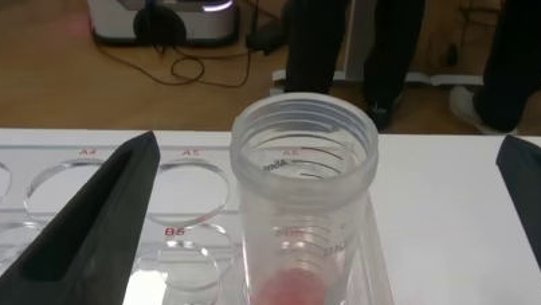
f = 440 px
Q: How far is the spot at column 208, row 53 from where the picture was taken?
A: 5.9 ft from the camera.
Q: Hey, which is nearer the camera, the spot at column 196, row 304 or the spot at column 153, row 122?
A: The spot at column 196, row 304 is in front.
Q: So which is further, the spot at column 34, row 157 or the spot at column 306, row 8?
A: The spot at column 306, row 8 is more distant.
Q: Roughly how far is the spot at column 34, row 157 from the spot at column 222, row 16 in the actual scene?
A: Around 5.4 ft.
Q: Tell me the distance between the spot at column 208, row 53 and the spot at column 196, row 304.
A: Around 5.5 ft.
